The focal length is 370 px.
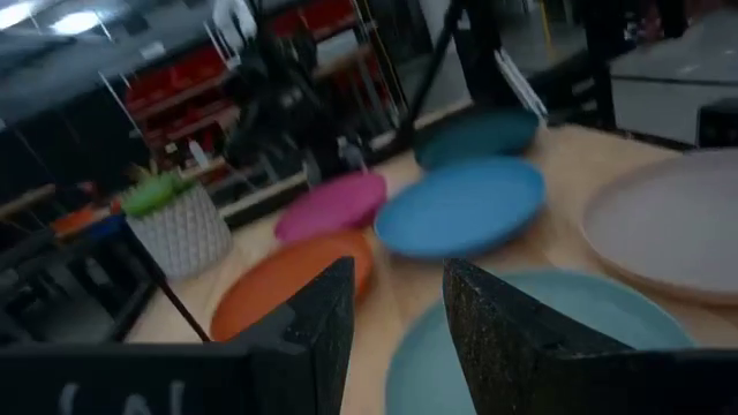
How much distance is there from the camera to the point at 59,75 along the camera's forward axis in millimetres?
3517

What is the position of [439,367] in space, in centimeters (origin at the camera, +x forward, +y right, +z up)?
(28.5, 5.2, -12.0)

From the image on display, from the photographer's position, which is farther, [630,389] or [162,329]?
[162,329]

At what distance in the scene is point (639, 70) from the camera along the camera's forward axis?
285.2cm

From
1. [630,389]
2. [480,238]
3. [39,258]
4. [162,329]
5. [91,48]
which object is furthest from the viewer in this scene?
[91,48]

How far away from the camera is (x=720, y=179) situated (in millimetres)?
340

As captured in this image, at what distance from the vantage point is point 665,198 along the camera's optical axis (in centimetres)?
34.6

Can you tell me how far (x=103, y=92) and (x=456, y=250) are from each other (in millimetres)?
4388

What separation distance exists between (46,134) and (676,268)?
4.802 meters

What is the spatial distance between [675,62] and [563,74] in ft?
9.305

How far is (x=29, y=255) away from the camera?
291.1 centimetres

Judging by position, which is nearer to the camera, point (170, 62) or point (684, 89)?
point (684, 89)

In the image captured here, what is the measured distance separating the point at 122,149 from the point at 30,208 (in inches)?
35.74

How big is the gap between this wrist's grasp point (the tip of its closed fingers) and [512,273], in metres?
0.238

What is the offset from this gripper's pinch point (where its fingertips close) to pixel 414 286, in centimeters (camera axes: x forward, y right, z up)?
(27.0, 3.3, -5.8)

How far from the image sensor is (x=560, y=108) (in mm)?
743

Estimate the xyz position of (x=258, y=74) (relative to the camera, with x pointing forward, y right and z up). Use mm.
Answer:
(525, -159, 193)

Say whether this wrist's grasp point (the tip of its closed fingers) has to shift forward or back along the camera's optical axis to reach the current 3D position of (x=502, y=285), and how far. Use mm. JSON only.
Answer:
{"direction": "back", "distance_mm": 25}

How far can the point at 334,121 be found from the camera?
2.331ft

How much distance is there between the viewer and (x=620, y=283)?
287 mm

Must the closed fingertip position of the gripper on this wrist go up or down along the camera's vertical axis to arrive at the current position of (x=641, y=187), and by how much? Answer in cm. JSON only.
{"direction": "up", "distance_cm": 4.3}

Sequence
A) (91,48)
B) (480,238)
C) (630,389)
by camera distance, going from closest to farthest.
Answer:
(630,389) < (480,238) < (91,48)

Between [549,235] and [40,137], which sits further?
[40,137]

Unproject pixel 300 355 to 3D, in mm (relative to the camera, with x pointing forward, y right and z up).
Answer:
(55, -11, -21)

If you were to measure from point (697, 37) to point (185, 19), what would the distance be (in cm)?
452.3

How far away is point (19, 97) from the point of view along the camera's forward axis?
11.471ft

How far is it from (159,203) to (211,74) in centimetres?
350.5
